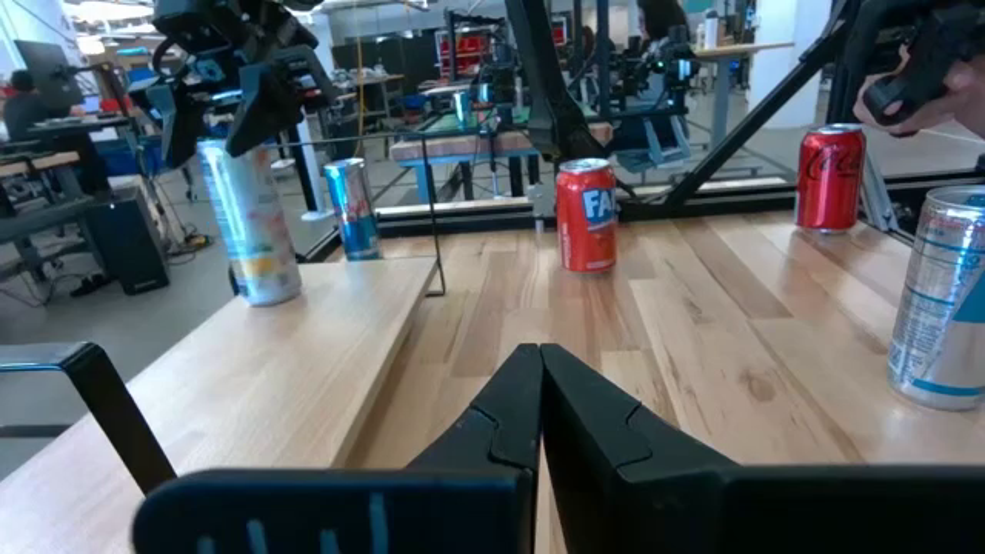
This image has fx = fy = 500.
Prompt: With respect to the gripper, is the silver can near (x=237, y=176) located on the left or on the right?
1) right
2) left
Response: 2

Prompt: What distance along the pointing axis separates the jaws from the silver can near (x=237, y=176)?
1) 144 millimeters
2) 94 millimeters
3) 337 millimeters
4) 220 millimeters
Response: 3

